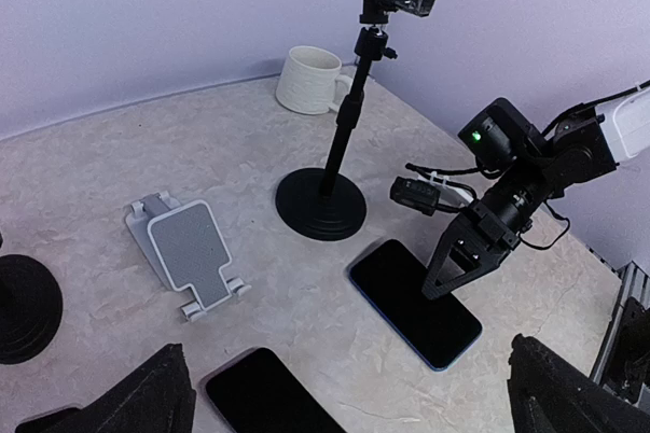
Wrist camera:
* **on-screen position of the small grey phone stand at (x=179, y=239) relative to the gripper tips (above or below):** above
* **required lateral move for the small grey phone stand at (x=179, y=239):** left
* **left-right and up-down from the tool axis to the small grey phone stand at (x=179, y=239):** left 14.7 cm / down 10.0 cm
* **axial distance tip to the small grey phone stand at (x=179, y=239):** 19.7 cm
